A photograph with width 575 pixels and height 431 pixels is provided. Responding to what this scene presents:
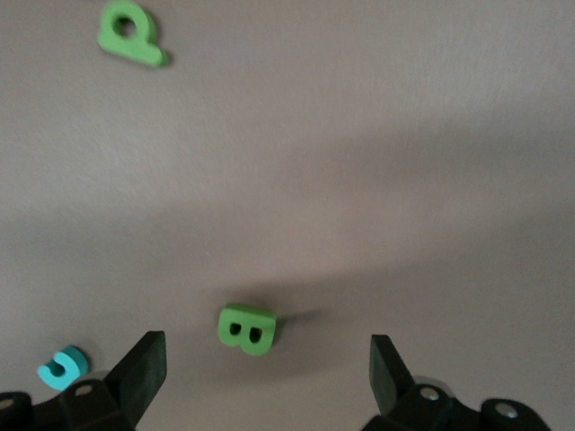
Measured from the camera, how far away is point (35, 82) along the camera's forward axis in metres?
0.184

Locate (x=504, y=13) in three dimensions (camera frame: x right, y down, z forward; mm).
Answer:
(104, -100, 167)

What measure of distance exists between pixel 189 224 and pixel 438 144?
5.55 inches

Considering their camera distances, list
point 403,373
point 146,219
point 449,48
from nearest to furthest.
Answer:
point 403,373 < point 449,48 < point 146,219

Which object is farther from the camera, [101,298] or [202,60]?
[101,298]

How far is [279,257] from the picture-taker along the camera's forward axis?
195mm

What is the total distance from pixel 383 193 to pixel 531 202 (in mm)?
79

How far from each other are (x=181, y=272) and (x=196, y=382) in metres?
0.071

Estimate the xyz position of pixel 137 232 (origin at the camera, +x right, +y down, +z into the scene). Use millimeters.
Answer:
(-87, 7, 197)

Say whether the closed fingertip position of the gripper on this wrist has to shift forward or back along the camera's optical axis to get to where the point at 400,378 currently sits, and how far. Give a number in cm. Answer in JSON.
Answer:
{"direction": "back", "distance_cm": 4.9}

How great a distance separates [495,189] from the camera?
0.600 feet

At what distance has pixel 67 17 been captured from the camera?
177mm

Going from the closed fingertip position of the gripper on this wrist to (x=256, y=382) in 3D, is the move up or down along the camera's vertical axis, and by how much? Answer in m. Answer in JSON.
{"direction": "down", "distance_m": 0.037}

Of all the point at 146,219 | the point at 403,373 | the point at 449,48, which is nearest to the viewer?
the point at 403,373

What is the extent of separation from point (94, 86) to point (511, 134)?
21.9 centimetres

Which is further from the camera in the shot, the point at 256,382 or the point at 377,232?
the point at 256,382

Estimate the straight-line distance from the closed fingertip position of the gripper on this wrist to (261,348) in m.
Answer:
0.032

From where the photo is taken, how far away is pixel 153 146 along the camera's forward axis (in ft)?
0.615

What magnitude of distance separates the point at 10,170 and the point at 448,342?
0.878 ft

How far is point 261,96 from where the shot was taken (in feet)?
0.590

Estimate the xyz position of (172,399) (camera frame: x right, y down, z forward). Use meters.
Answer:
(-0.073, 0.112, 0.216)

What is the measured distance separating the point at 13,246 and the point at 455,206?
25.2 cm

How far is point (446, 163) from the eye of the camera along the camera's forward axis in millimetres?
182

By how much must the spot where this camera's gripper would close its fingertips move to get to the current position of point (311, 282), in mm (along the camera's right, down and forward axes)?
(22, -27, 33)

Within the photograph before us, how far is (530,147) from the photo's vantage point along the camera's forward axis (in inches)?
7.01

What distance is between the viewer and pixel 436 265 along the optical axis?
192 millimetres
